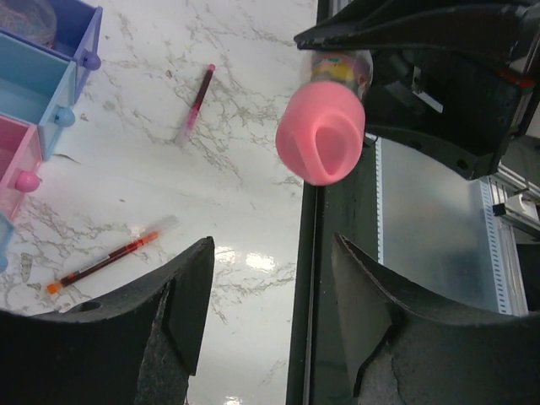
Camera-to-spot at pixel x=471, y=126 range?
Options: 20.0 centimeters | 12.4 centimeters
20.0 centimeters
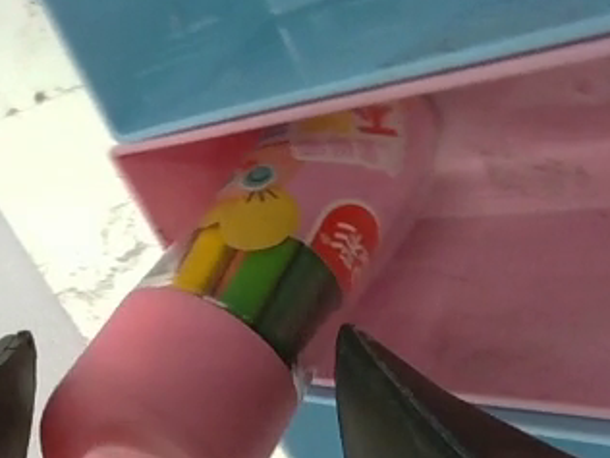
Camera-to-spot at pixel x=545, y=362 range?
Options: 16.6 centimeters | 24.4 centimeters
16.6 centimeters
